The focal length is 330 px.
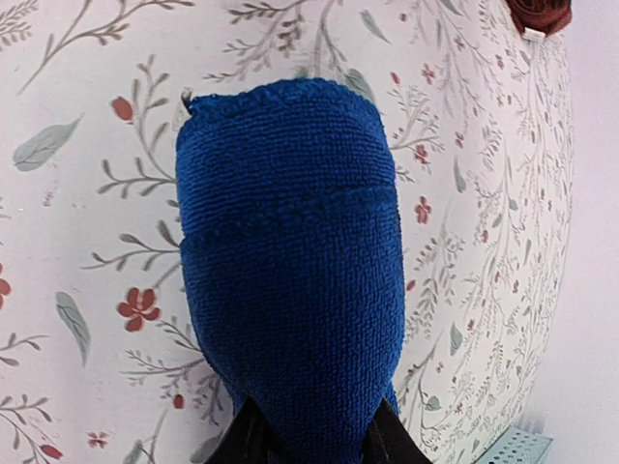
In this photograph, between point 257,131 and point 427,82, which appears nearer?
point 257,131

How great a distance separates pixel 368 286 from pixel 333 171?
0.97 inches

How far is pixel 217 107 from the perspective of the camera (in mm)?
67

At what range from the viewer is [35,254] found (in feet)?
0.301

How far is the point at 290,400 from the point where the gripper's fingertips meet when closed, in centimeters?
3.2

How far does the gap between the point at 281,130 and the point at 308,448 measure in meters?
0.069

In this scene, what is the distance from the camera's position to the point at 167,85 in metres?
0.113

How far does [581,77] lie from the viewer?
0.413m

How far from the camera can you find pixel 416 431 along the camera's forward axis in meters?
0.234

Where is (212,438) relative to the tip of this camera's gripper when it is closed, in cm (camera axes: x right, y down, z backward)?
(-5.0, 5.1, -4.3)

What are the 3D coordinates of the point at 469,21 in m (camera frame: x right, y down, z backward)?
(0.138, -0.181, -0.225)

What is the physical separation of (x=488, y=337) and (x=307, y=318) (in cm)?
29.6

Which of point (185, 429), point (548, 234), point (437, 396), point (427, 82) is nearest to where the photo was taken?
point (185, 429)

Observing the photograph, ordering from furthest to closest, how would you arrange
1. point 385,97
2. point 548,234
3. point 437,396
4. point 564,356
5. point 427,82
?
point 564,356 > point 548,234 > point 437,396 > point 427,82 > point 385,97

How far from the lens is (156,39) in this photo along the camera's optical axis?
4.22 inches

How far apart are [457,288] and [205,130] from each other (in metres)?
0.227

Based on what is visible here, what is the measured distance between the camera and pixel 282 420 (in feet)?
0.215

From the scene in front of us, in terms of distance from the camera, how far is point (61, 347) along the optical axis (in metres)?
0.098

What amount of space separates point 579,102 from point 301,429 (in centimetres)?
65.6

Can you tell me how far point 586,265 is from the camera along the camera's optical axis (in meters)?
0.403

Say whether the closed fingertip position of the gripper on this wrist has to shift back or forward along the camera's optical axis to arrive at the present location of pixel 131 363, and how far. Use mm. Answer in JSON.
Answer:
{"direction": "forward", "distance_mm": 21}

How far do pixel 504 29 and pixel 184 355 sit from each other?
1.306ft

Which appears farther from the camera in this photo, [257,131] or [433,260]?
[433,260]

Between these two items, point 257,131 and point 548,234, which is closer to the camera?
point 257,131

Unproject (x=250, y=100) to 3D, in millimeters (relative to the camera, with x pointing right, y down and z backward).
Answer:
(-13, -27, -65)

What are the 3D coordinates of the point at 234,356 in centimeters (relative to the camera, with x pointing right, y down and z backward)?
(-1.8, 2.9, -7.1)

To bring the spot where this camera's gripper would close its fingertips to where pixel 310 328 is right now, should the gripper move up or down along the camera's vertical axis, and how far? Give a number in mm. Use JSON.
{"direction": "up", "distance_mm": 33}
